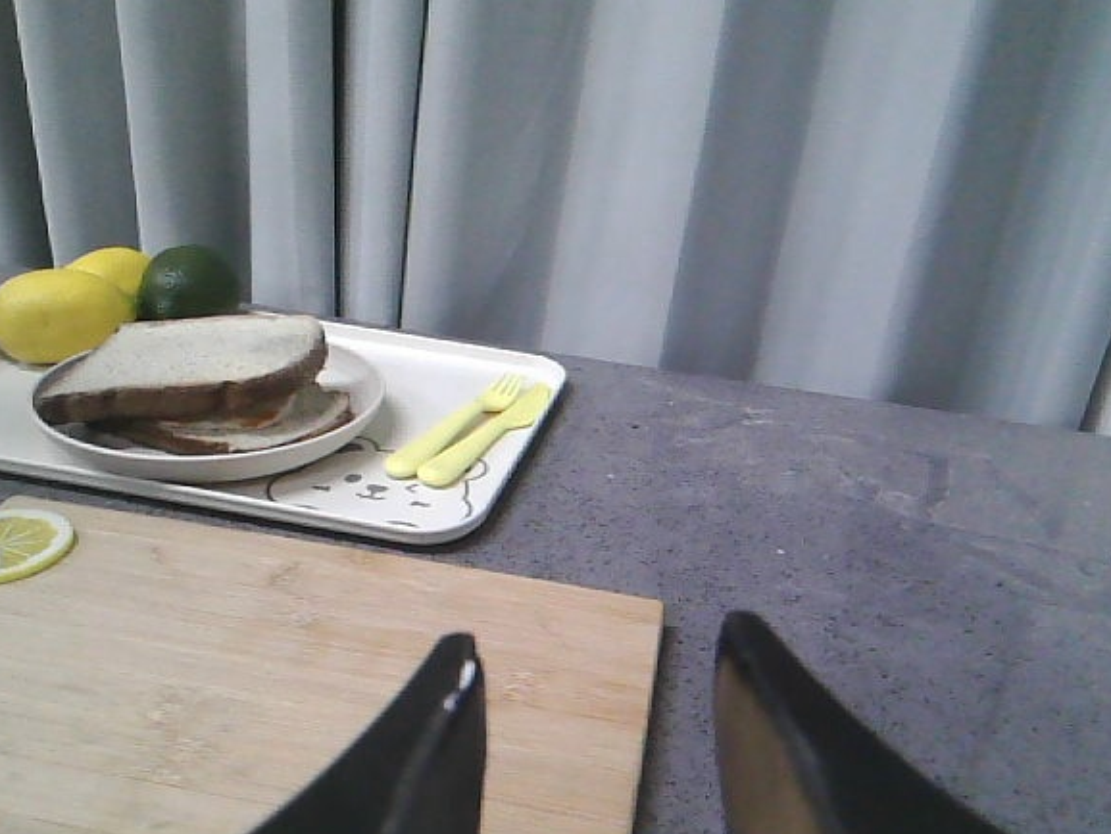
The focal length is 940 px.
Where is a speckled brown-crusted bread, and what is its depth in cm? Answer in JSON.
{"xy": [208, 366], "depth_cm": 54.1}
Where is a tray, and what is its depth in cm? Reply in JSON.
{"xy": [341, 490], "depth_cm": 52.9}
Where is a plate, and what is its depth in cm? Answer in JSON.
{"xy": [346, 371], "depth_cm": 65.2}
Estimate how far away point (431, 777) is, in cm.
8.1
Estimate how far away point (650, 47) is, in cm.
69.0
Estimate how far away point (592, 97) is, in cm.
74.0
